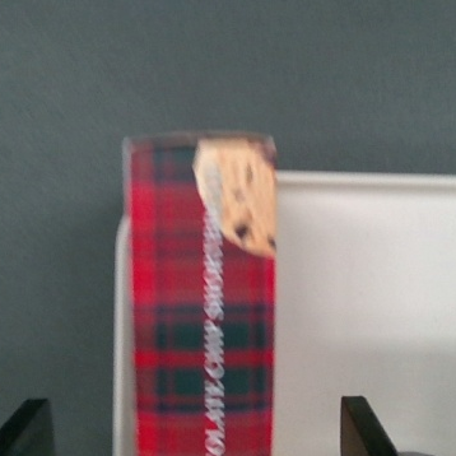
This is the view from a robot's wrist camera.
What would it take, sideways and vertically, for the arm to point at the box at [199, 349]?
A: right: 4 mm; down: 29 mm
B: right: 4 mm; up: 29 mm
B

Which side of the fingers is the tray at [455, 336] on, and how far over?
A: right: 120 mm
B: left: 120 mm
A

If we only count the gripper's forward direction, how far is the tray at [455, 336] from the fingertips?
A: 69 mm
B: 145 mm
A

